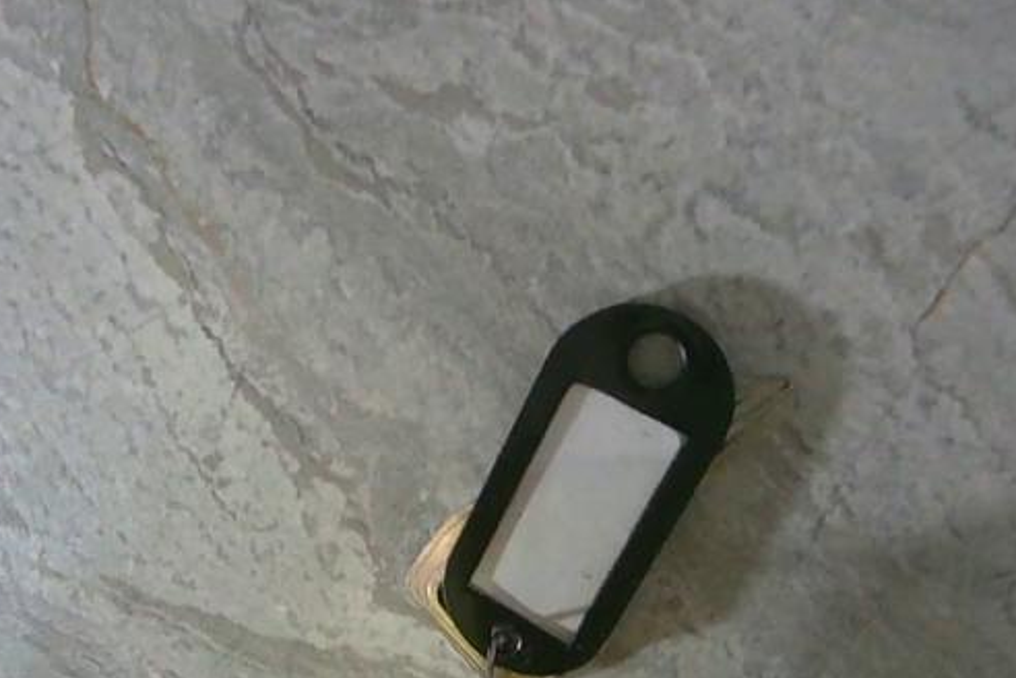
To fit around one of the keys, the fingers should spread 22 mm.
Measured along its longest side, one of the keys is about 45 mm.
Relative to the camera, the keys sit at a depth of 98 mm.
